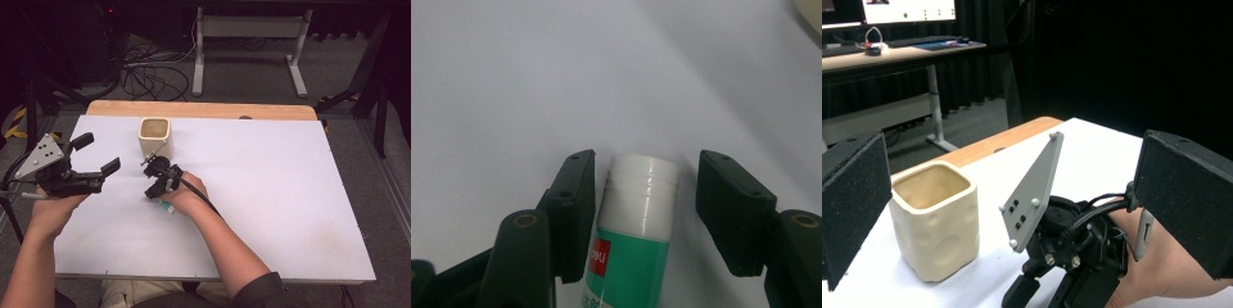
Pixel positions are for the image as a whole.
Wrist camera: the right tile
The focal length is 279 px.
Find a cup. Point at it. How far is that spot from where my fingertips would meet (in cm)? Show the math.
Where the fingertips would meet: at (1018, 169), depth ≈ 11.2 cm
Cup: at (935, 225), depth ≈ 27.1 cm
Ahead = object depth - fingertip depth = 27.1 - 11.2 = 15.9 cm
Right of the fingertips ≈ -6.5 cm
Down from the fingertips ≈ 6.3 cm
Distance = sqrt(ahead^2 + right^2 + down^2) = sqrt(15.9^2 + (-6.5)^2 + 6.3^2) = 18.3 cm
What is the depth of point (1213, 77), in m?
0.86
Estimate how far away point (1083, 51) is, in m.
1.30
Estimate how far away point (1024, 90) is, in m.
1.64
